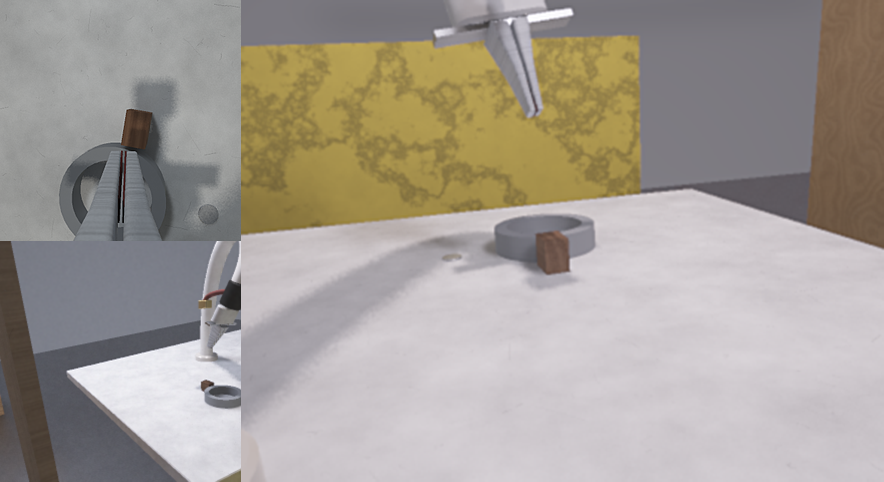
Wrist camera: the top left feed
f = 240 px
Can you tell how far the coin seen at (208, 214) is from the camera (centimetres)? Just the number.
23.3
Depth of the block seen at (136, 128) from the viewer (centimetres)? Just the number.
21.1
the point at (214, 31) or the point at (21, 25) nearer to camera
point at (214, 31)
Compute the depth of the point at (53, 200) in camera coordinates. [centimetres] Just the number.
26.3
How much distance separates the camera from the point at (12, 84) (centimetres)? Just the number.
26.2
